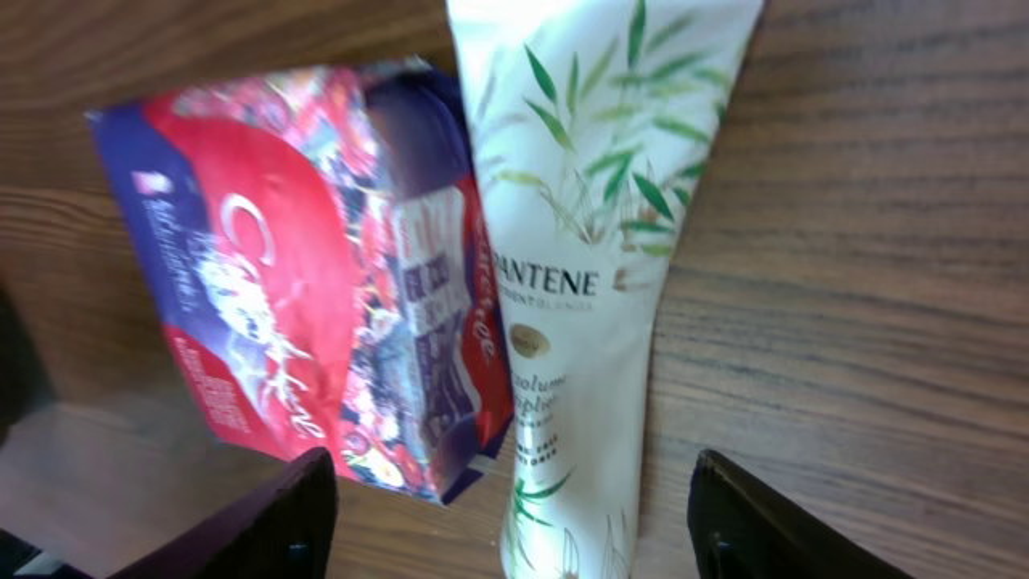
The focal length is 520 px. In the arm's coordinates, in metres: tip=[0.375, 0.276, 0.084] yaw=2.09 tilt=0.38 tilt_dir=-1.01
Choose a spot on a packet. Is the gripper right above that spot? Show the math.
Packet: pixel (291, 174)
Going straight down, the gripper lands at: (572, 362)
Offset right in the image ~ -0.071 m
Offset up in the image ~ 0.042 m
Image right, in the arm's axes = (cos(yaw), sin(yaw)) = (cos(2.09), sin(2.09)) = (-0.496, 0.868)
Image up, in the arm's axes = (-sin(yaw), cos(yaw)) = (-0.868, -0.496)
Move = offset right * image right + offset up * image up = -0.071 * (-0.496, 0.868) + 0.042 * (-0.868, -0.496) = (-0.001, -0.082) m
New position = tip + move = (0.375, 0.276) + (-0.001, -0.082) = (0.374, 0.194) m
Distance to move = sqrt((-0.001)**2 + (-0.082)**2) = 0.082 m
Lined up (within 0.02 m)? 0.082 >= 0.02, so no
